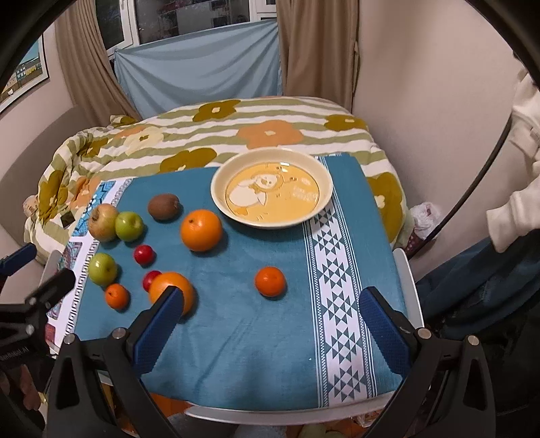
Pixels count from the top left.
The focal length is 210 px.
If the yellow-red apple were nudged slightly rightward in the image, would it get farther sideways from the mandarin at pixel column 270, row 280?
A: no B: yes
A
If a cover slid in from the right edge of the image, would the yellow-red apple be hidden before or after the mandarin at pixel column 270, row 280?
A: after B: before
A
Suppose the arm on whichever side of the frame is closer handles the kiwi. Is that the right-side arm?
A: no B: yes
A
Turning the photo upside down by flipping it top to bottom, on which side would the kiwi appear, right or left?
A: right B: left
B
